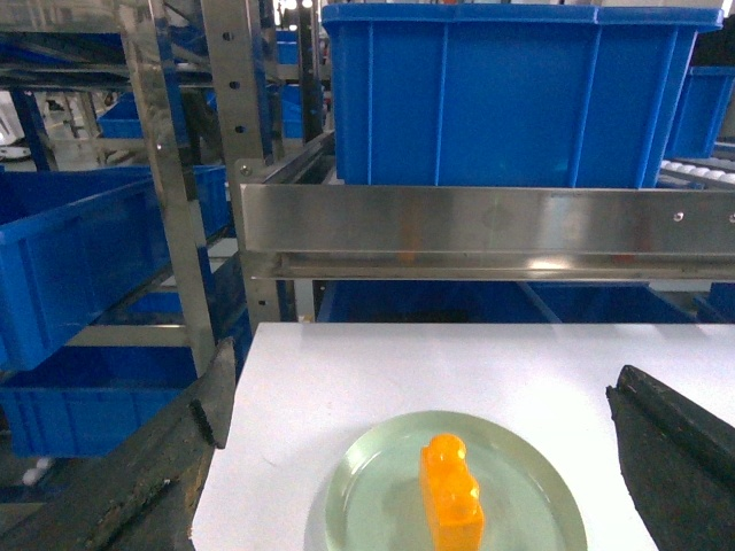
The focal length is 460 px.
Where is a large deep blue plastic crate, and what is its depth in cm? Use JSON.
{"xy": [467, 94], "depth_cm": 42.6}
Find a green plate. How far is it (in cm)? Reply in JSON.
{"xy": [373, 494], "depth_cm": 35.5}
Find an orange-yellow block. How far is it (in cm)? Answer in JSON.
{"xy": [450, 490], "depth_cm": 30.1}
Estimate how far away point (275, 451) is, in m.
0.393
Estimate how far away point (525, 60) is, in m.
0.414
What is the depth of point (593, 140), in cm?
44.1
